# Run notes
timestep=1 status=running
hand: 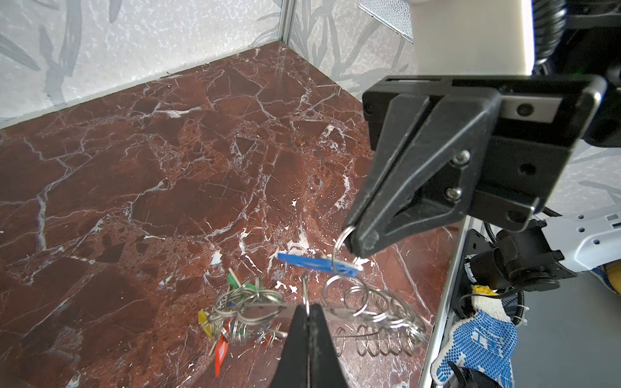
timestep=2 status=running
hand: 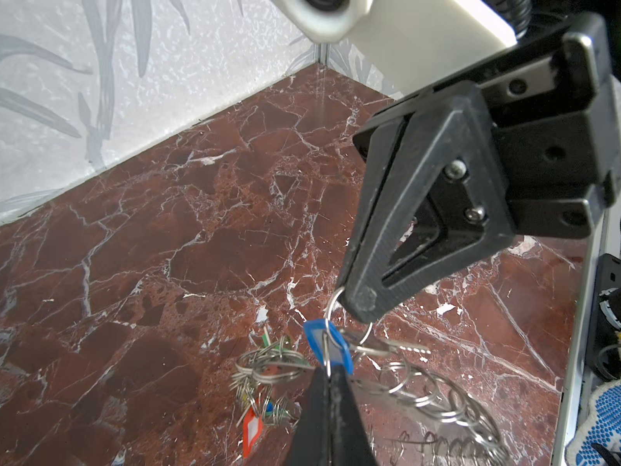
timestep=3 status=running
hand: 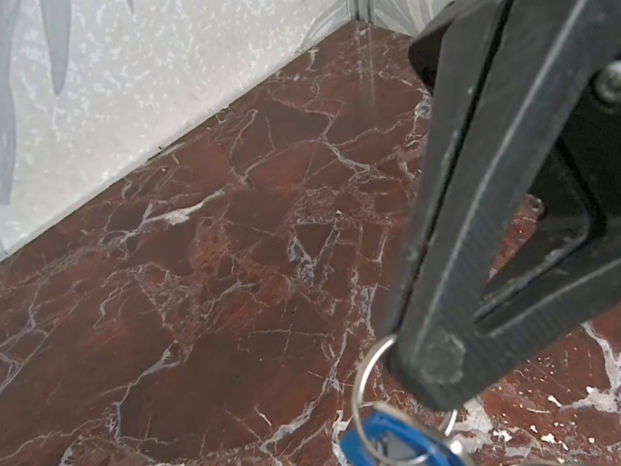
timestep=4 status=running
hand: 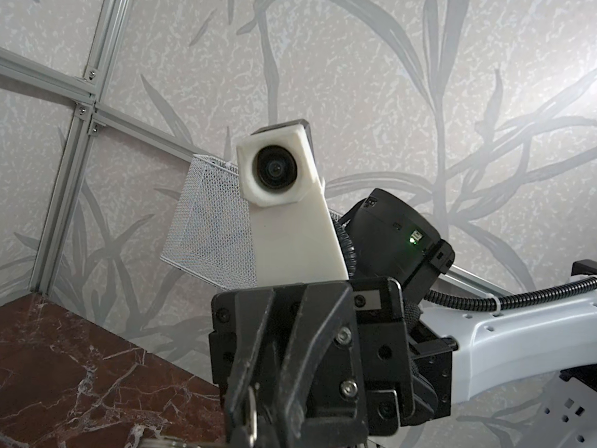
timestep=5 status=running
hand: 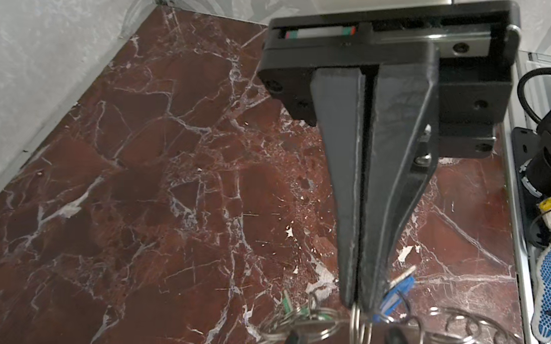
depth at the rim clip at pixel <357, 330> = 0.116 m
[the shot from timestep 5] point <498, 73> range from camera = 0.114 m
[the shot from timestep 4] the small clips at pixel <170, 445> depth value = 0.097 m
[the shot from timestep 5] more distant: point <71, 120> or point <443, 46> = point <71, 120>
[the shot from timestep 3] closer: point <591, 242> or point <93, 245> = point <591, 242>
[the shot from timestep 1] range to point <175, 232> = 0.327 m
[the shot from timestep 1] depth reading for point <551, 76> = 0.094 m
